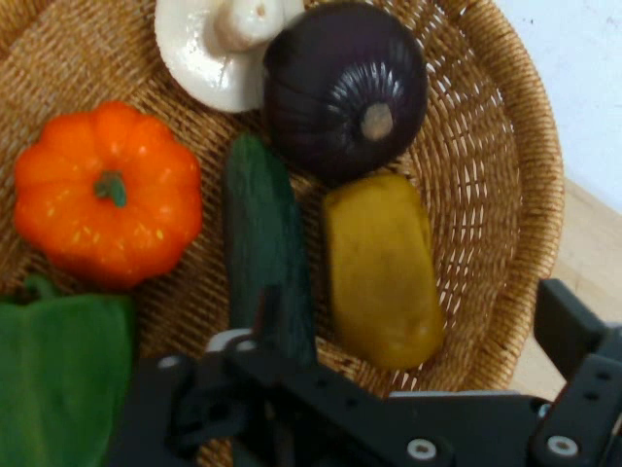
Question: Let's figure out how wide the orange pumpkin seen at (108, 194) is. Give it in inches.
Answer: 3.1 inches

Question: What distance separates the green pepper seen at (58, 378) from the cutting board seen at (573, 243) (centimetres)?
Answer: 27.6 centimetres

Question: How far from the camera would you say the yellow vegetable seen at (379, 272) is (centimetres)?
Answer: 26.9 centimetres

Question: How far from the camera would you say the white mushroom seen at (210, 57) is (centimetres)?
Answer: 29.3 centimetres

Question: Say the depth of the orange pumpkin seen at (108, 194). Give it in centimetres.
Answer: 25.1 centimetres

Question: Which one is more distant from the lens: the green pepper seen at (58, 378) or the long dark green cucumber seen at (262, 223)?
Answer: the long dark green cucumber

